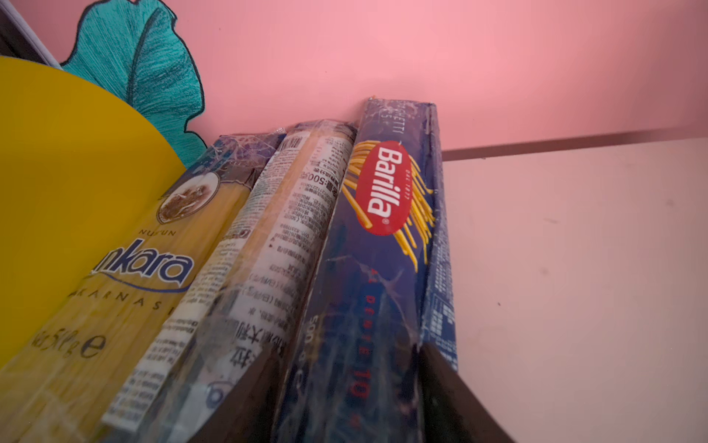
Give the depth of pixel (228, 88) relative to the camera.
The camera is 10.3 inches from pixel (228, 88).
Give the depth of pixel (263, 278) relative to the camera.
The camera is 5.0 inches from pixel (263, 278).
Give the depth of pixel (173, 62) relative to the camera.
The camera is 9.8 inches from pixel (173, 62).
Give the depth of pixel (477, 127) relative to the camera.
The camera is 10.5 inches from pixel (477, 127).
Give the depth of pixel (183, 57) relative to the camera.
The camera is 9.7 inches from pixel (183, 57).
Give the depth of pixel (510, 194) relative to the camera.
The camera is 7.1 inches from pixel (510, 194).
